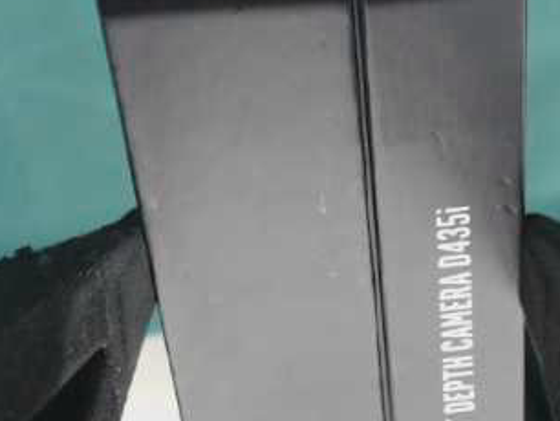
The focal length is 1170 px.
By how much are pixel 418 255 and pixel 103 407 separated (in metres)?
0.047

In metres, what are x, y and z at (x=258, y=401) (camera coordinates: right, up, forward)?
(-0.003, -0.028, 0.171)

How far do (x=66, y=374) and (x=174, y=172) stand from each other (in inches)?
1.33

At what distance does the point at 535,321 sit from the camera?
15.3 centimetres

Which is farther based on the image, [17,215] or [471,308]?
[17,215]

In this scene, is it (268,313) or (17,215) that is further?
(17,215)

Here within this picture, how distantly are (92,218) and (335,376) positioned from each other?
0.353m

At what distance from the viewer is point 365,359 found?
0.548ft

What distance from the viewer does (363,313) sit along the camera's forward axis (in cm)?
16.3

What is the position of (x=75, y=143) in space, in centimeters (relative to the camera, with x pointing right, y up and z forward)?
(-8.5, 2.8, 48.9)

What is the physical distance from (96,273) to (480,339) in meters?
0.058

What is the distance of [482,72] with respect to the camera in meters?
0.145

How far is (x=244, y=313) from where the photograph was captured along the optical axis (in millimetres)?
164

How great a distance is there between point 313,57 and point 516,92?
0.086 feet

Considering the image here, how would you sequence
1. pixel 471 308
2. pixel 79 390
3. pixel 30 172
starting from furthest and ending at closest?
1. pixel 30 172
2. pixel 471 308
3. pixel 79 390

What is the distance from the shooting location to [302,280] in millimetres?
161

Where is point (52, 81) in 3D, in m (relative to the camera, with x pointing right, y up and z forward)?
(-0.092, 0.052, 0.474)

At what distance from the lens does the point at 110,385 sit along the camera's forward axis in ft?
0.482

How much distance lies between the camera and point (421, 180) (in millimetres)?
153

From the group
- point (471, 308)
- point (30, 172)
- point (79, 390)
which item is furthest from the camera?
point (30, 172)

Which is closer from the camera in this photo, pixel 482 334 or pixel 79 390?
pixel 79 390

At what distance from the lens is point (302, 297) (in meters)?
0.162

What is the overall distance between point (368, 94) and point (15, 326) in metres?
0.055
